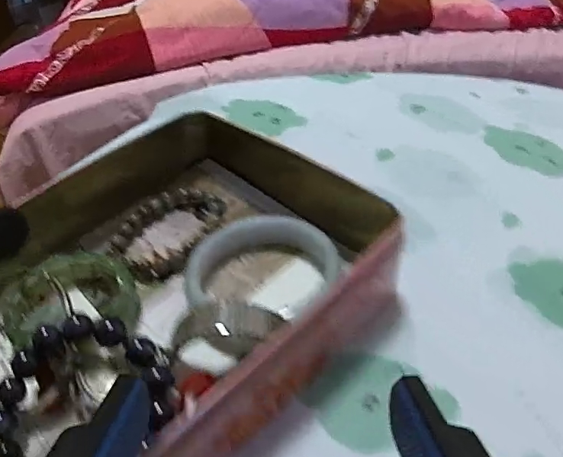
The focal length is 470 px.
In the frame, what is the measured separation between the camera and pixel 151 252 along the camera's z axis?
9.48 inches

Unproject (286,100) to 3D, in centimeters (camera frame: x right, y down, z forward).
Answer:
(0.4, -9.7, 34.6)

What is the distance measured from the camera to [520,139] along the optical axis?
11.44 inches

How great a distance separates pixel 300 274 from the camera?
22.4 cm

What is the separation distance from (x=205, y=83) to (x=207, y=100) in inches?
17.69

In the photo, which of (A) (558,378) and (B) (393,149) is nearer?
(A) (558,378)

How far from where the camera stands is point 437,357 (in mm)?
186

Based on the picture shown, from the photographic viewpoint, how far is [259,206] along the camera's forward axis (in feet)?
0.847

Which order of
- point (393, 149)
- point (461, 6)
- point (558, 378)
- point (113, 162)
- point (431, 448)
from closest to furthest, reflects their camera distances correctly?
1. point (431, 448)
2. point (558, 378)
3. point (113, 162)
4. point (393, 149)
5. point (461, 6)

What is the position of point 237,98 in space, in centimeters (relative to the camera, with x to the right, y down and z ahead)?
(-3.3, -10.1, 35.3)

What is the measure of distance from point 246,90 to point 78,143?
1.715ft

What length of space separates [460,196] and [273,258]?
116 mm

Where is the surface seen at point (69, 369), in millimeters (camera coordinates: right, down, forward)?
(-86, 57, 170)

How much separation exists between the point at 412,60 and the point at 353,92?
21.55 inches

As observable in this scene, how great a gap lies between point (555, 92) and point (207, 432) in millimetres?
369

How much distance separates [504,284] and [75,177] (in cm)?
22.2

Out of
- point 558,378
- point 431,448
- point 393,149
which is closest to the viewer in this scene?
point 431,448

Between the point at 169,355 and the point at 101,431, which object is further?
the point at 169,355

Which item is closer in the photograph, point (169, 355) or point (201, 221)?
point (169, 355)

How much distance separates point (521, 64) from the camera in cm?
84.0

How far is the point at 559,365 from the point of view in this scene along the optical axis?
0.173 m

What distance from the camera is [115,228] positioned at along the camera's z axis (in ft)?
0.830

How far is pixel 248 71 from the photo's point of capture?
77.9 cm
